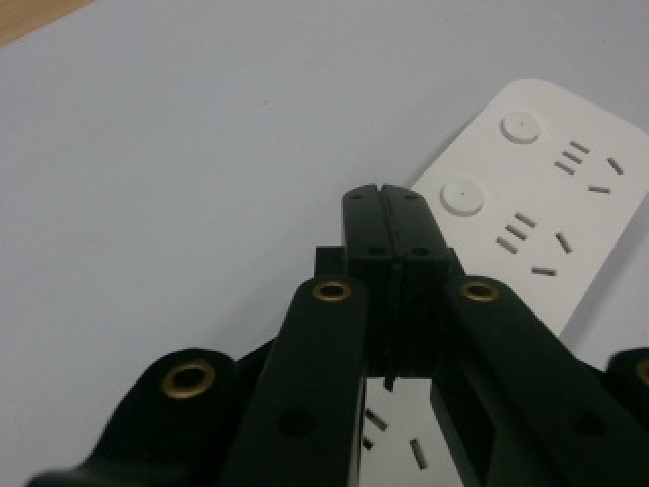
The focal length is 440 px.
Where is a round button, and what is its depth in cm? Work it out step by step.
Location: (461, 191)
Edges: (441, 197), (481, 197)
Size in the image = 481 - 441 = 40 px
Actual size ≈ 1.4 cm
Depth = focal length · actual size / size in the image = 440 · 1.4 / 40 = 15.4 cm
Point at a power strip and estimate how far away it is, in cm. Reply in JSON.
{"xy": [536, 187], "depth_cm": 16.0}
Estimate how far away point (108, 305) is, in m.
0.170
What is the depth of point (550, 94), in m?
0.181
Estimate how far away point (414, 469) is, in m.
0.118
